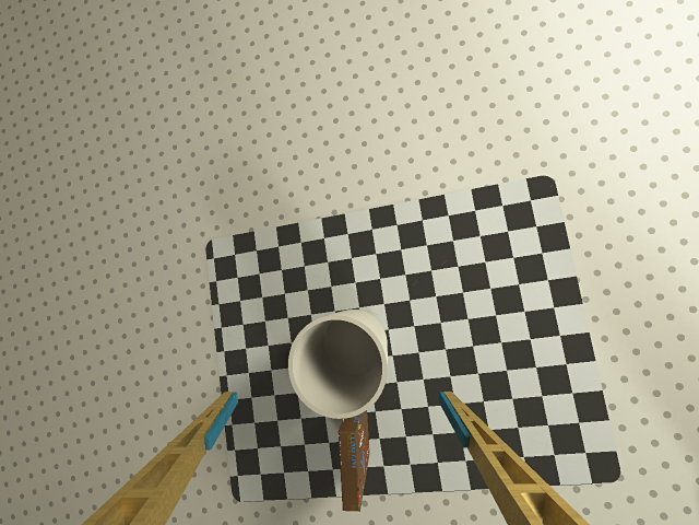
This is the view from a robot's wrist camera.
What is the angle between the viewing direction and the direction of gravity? approx. 10 degrees
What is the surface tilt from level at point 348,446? approx. 1 degree
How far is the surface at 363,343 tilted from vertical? approx. 90 degrees
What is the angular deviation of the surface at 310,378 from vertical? approx. 2 degrees
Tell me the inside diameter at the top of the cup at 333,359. approx. 6cm
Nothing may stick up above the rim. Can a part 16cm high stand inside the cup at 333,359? no
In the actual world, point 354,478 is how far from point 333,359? approx. 9cm
